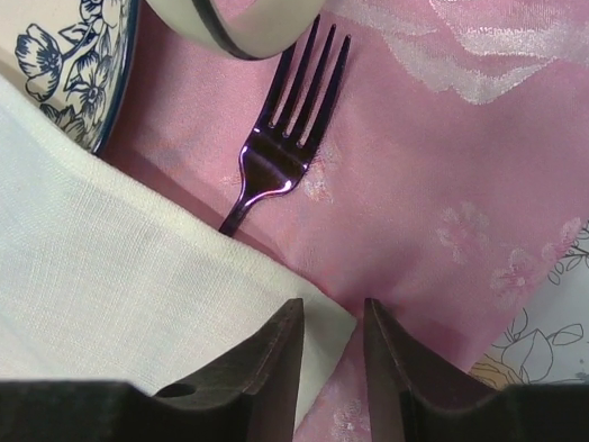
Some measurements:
Input: Could you say whether the cream-white cloth napkin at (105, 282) or the plate at (57, 35) is closer to the end effector tips?
Output: cream-white cloth napkin
